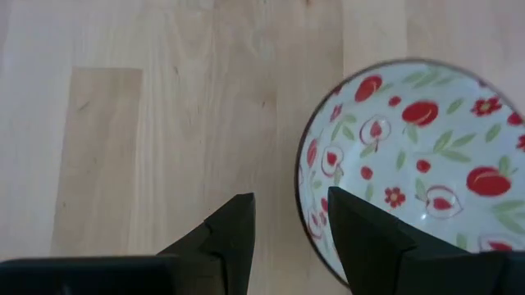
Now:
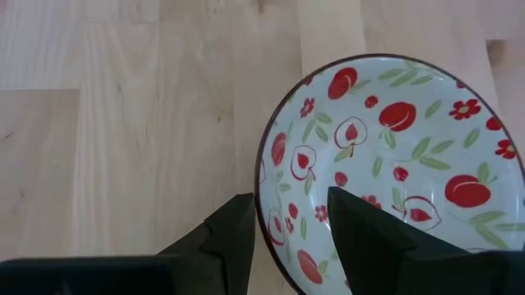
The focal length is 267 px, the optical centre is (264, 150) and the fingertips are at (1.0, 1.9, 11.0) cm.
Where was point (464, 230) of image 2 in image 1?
[485, 218]
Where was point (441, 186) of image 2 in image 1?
[463, 177]
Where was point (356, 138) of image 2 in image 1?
[380, 134]
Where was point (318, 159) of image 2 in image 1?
[345, 156]
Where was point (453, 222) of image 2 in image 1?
[474, 210]
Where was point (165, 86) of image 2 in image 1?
[216, 70]
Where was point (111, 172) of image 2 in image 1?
[167, 146]
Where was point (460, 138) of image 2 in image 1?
[481, 132]
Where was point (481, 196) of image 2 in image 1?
[501, 186]
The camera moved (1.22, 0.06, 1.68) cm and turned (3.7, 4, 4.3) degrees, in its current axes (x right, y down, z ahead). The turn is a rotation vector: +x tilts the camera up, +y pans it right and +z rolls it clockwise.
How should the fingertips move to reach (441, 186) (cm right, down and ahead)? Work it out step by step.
In image 1: (463, 177)
Lens distortion: small
Corrected for the turn = (463, 177) rotated by (-3.7, -4, -4.3) degrees = (439, 179)
Shift in y = 179 − 186 = -7 px, too small to triangulate
Estimated depth ≈ 13.6 cm
Right of the camera = (x − centre x) × depth / focal length = (441 − 264) × 13.6 / 267 = 9.0 cm
Down from the camera = (y − centre y) × depth / focal length = (186 − 150) × 13.6 / 267 = 1.8 cm
From the fingertips = (right, down, depth) − fingertips = (9.0, 1.8, 13.6) − (1.0, 1.9, 11.0) = (8.0, -0.1, 2.6) cm
Between the fingers? no
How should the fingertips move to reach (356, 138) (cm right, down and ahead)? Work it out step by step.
In image 1: (380, 134)
Lens distortion: too large to triangulate
Estimated depth ≈ 14.2 cm
Right of the camera = (x − centre x) × depth / focal length = (356 − 264) × 14.2 / 267 = 4.9 cm
Down from the camera = (y − centre y) × depth / focal length = (138 − 150) × 14.2 / 267 = -0.6 cm
From the fingertips = (right, down, depth) − fingertips = (4.9, -0.6, 14.2) − (1.0, 1.9, 11.0) = (3.9, -2.5, 3.2) cm
Between the fingers? no
